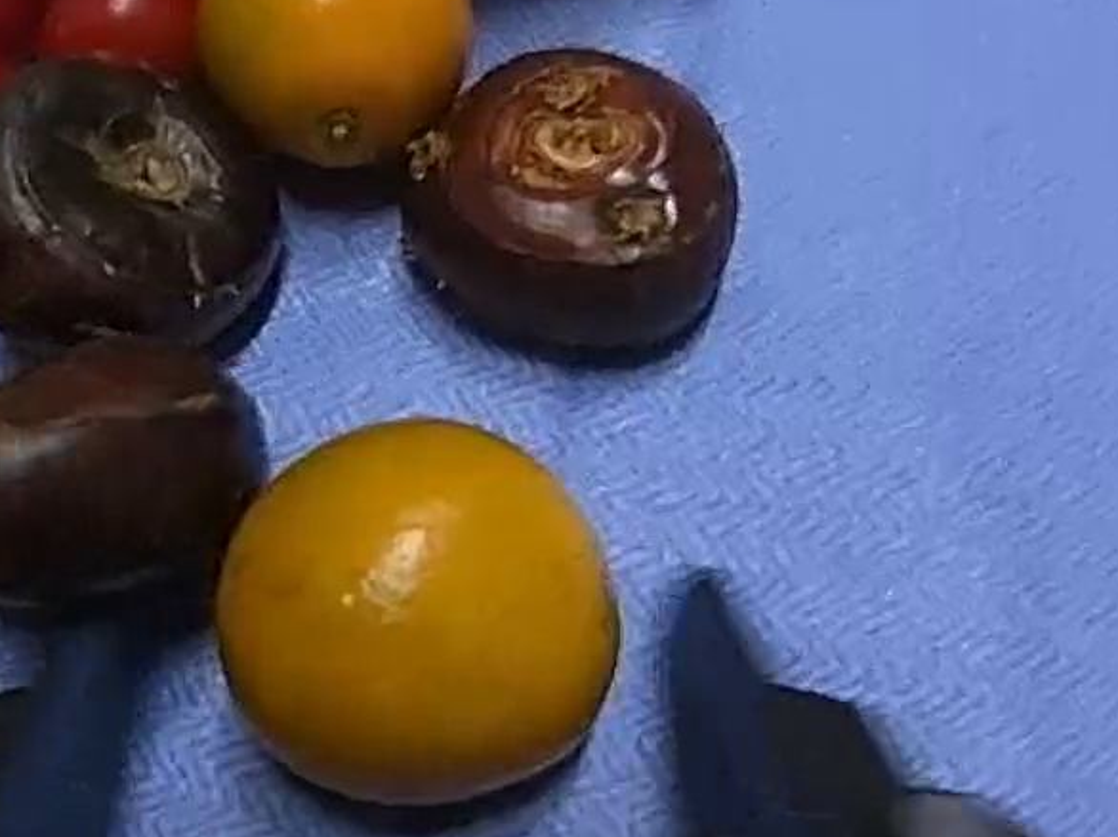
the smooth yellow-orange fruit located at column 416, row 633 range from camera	9.4 centimetres.
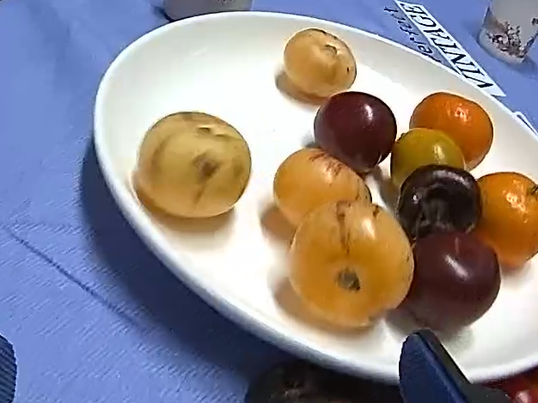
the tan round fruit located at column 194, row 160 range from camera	18.8 centimetres.
